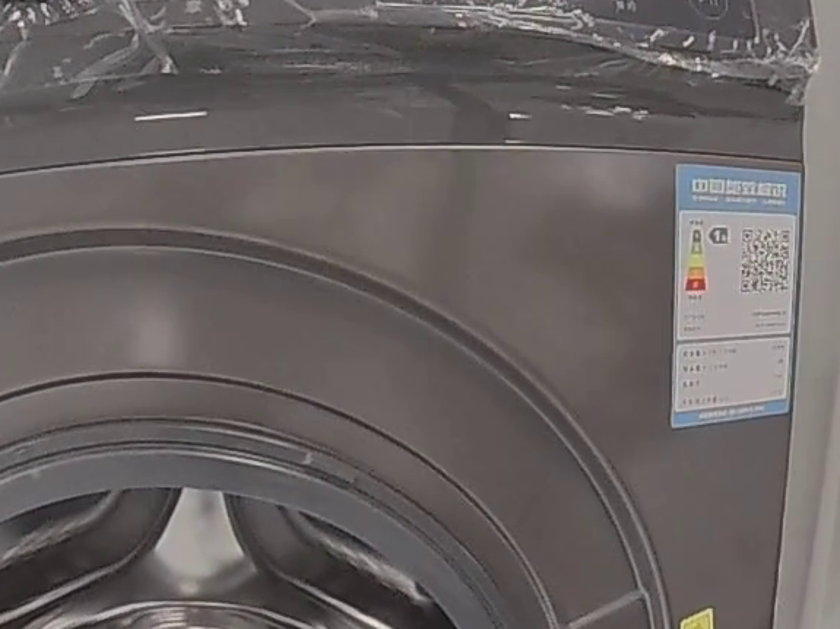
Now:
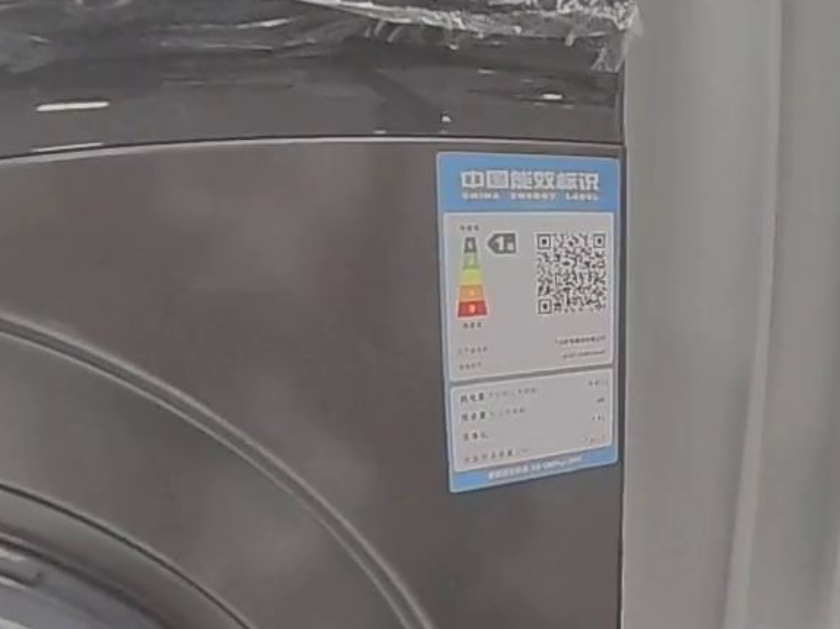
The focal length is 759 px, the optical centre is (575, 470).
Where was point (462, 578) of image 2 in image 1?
[671, 499]
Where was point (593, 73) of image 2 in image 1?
[784, 105]
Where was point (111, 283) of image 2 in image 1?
[438, 249]
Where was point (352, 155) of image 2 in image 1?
[617, 162]
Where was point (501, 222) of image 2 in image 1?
[718, 219]
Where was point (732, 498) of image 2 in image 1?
[818, 479]
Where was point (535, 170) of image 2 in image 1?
[742, 179]
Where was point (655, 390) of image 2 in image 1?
hidden
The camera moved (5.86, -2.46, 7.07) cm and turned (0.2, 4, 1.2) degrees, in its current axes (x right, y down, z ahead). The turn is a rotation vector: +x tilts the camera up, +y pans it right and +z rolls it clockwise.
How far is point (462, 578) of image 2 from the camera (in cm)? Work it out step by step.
Match in image 1: (671, 499)
Lens distortion: small
Without the rotation = (671, 499) rotated by (-0.2, -4, -1.2) degrees = (618, 500)
Disparity in x = 618 - 462 = 156 px
Pixels from centre = 618 - 575 = 43 px
Depth = (focal length * move right - pixels from centre * move ahead) / disparity = (759 * 5.86 - 43 * 7.07) / 156 = (4447.74 - 304.01) / 156 = 4143.73 / 156 = 26.6 cm
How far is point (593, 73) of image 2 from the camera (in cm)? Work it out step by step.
Match in image 1: (784, 105)
Lens distortion: too large to triangulate
Depth by eye ≈ 23.1 cm
